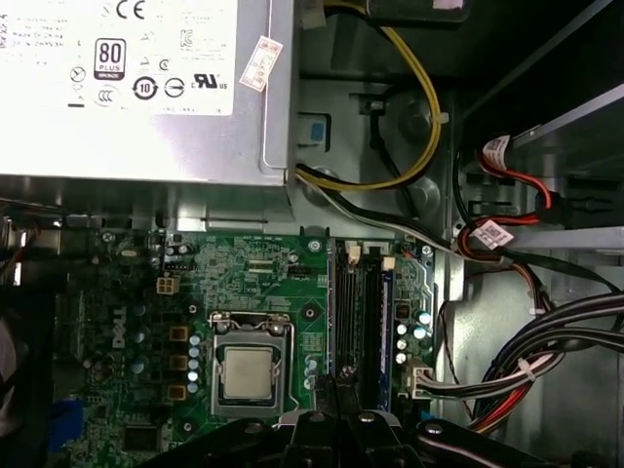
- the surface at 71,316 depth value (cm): 24.5
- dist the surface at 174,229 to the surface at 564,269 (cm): 22.4
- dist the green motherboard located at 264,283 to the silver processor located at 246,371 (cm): 5.6
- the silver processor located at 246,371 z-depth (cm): 24.2
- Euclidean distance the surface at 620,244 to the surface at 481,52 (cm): 14.1
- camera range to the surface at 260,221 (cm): 25.6
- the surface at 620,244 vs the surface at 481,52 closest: surface at 620,244
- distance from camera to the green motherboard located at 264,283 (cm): 24.9
